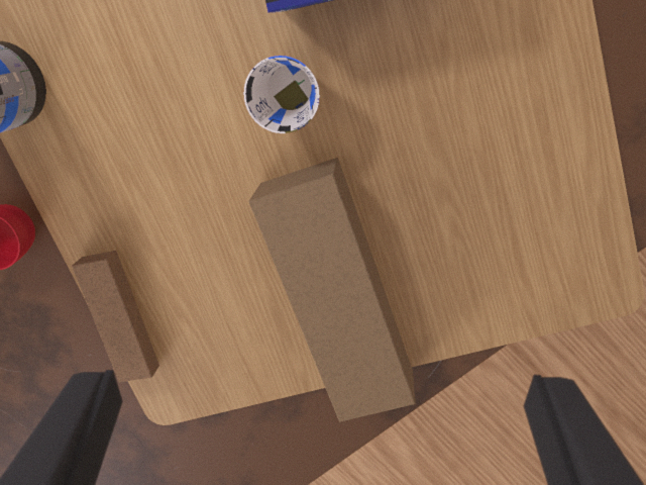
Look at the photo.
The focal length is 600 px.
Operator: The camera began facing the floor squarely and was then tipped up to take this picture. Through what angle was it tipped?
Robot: Approximately 22 degrees.
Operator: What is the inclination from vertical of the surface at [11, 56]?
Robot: Approximately 0 degrees.
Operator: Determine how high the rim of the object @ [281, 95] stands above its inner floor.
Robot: Approximately 38 mm.
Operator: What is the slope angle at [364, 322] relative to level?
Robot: Approximately 0 degrees.
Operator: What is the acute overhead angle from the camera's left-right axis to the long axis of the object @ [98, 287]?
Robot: Approximately 77 degrees.
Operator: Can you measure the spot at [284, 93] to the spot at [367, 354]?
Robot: Approximately 205 mm.
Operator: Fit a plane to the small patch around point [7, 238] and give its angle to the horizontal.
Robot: Approximately 0 degrees.
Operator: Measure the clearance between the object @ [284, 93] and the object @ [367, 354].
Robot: Approximately 35 mm.
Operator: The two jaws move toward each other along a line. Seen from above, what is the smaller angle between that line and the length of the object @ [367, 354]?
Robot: Approximately 70 degrees.
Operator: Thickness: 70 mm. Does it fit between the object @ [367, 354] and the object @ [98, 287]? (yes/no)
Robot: Yes.
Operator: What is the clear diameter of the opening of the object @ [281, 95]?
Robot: Approximately 49 mm.
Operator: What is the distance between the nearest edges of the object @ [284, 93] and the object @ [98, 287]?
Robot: Approximately 178 mm.
